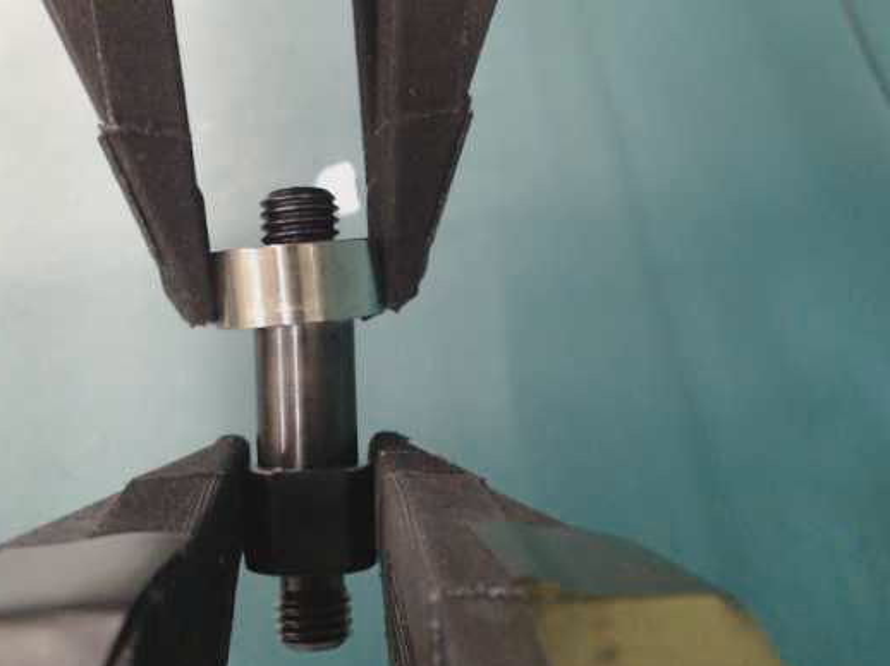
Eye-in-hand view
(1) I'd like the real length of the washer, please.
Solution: 1.9 cm
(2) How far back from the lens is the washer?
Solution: 13.3 cm
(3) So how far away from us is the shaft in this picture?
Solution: 13.7 cm
